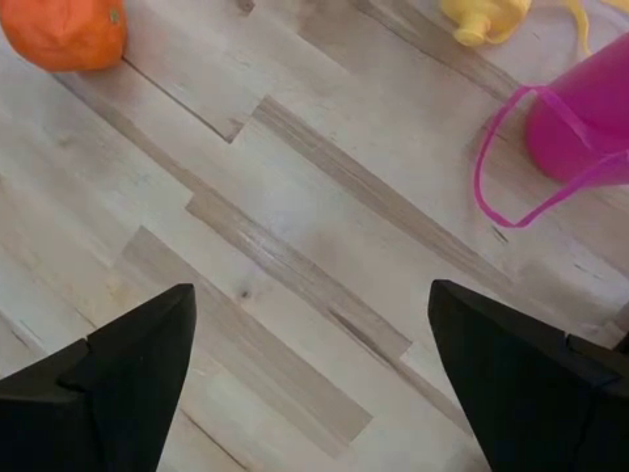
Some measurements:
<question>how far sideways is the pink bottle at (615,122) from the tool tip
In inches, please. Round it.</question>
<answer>5 inches to the right.</answer>
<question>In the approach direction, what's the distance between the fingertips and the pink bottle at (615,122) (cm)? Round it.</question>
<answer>Approx. 8 centimetres.</answer>
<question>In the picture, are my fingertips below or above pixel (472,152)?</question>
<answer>Below.</answer>
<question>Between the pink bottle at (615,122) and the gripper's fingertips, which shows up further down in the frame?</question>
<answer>The gripper's fingertips.</answer>
